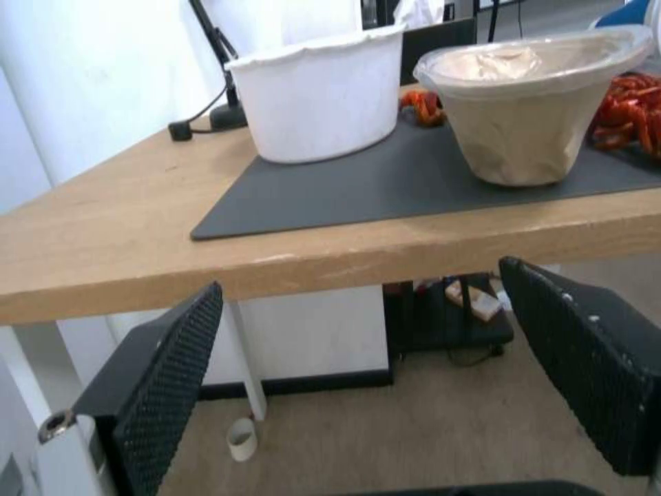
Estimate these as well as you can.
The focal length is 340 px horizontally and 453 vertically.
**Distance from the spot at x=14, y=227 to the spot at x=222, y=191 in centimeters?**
25.5 centimetres

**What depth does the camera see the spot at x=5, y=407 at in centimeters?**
75.6 centimetres

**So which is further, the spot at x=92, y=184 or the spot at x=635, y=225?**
the spot at x=92, y=184

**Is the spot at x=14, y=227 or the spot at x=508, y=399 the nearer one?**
the spot at x=14, y=227

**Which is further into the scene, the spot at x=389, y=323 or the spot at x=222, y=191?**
the spot at x=389, y=323

